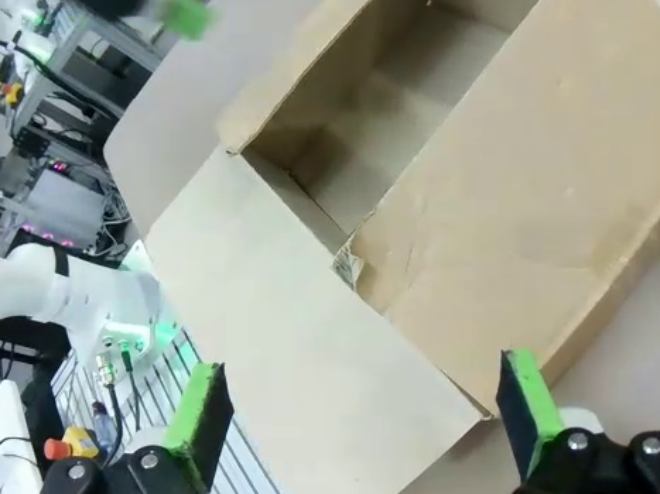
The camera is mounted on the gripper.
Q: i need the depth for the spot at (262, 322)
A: 14.5 inches.
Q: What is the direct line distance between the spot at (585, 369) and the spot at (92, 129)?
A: 95.9 inches.
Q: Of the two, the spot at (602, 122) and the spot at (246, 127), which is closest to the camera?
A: The spot at (602, 122).
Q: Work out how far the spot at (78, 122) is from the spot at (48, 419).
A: 65.8 inches.
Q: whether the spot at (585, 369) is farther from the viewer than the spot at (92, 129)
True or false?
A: False.
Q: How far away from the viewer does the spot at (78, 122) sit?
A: 87.5 inches.
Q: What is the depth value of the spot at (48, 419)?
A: 39.8 inches.
